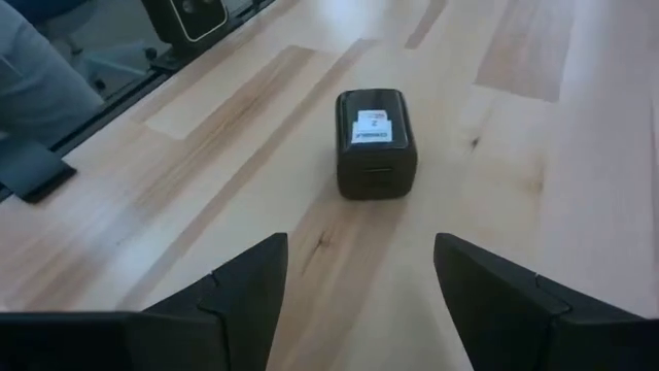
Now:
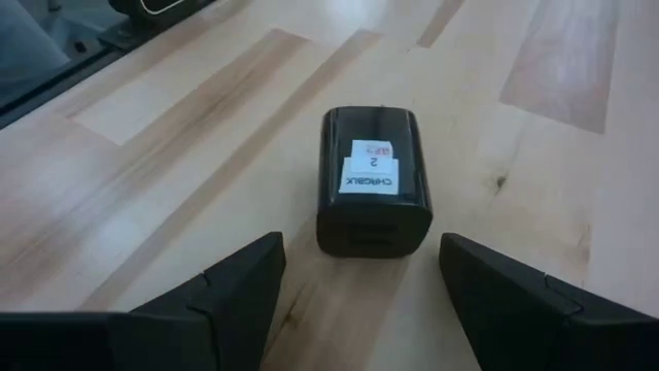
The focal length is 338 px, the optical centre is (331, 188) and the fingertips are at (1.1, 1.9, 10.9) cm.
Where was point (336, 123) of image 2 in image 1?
[346, 100]
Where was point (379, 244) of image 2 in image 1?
[382, 184]
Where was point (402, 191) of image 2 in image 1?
[394, 139]
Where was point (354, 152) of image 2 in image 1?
[360, 118]
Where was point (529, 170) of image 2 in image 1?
[498, 132]
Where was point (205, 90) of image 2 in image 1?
[240, 95]
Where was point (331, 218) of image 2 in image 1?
[346, 165]
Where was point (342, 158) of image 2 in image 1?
[351, 122]
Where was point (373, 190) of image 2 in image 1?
[374, 139]
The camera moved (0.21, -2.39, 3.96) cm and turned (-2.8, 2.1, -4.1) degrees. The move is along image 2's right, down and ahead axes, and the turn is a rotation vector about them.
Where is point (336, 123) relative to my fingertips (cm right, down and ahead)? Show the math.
Same point in image 1: (346, 100)
Lens distortion: small
Corrected for the turn = (346, 100) rotated by (2.8, -2.1, 4.1) degrees = (341, 83)
Parallax in y = 83 - 123 = -40 px
Pixels from centre = 83 - 188 = -105 px
Depth = (focal length * move down - pixels from centre * move ahead) / parallax = (338 * (-2.39) - (-105) * 3.96) / (-40) = (-807.82 - (-415.8)) / (-40) = -392.02 / (-40) = 9.8 cm
Right of the camera = (x - centre x) * depth / focal length = (336 - 331) * 9.8 / 338 = 0.1 cm
Down from the camera = (y - centre y) * depth / focal length = (123 - 188) * 9.8 / 338 = -1.9 cm
From the fingertips = (right, down, depth) - fingertips = (0.1, -1.9, 9.8) - (1.1, 1.9, 10.9) = (-1.0, -3.8, -1.1) cm
Between the fingers? no
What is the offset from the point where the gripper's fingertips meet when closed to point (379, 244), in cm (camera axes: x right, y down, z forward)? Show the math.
Same point in image 1: (382, 184)
Lens distortion: small
Corrected for the turn = (382, 184) rotated by (2.8, -2.1, 4.1) degrees = (370, 171)
Parallax in y = 171 - 244 = -73 px
Pixels from centre = 171 - 188 = -17 px
Depth = (focal length * move down - pixels from centre * move ahead) / parallax = (338 * (-2.39) - (-17) * 3.96) / (-73) = (-807.82 - (-67.32)) / (-73) = -740.5 / (-73) = 10.1 cm
Right of the camera = (x - centre x) * depth / focal length = (379 - 331) * 10.1 / 338 = 1.4 cm
Down from the camera = (y - centre y) * depth / focal length = (244 - 188) * 10.1 / 338 = 1.7 cm
From the fingertips = (right, down, depth) - fingertips = (1.4, 1.7, 10.1) - (1.1, 1.9, 10.9) = (0.3, -0.2, -0.8) cm
Between the fingers? yes
